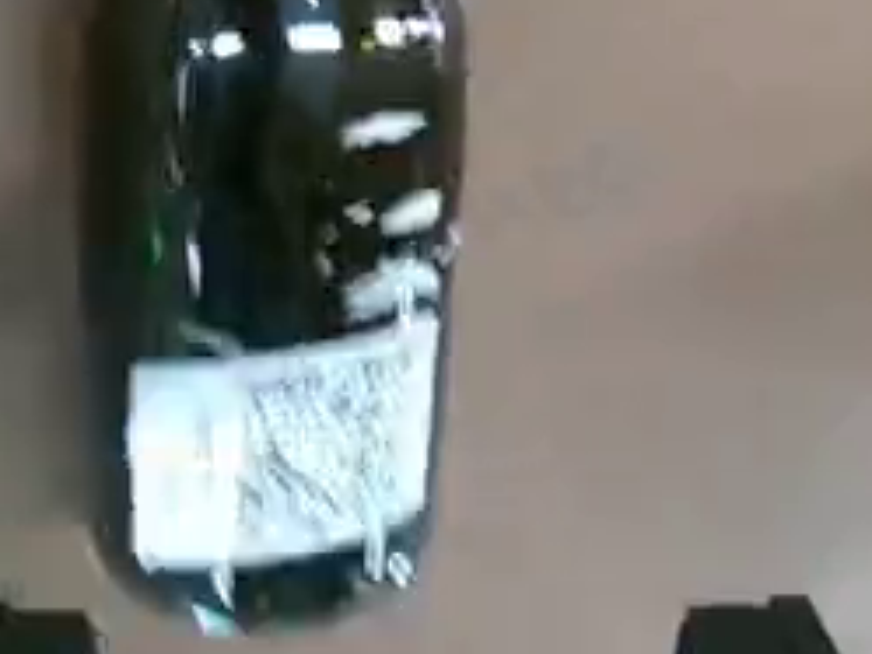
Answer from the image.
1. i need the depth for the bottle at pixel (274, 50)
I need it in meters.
I'd say 0.261 meters.
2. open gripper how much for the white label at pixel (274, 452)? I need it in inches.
I'd say 2.6 inches.
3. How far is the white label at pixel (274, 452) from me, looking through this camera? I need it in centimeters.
Approximately 28.2 centimeters.
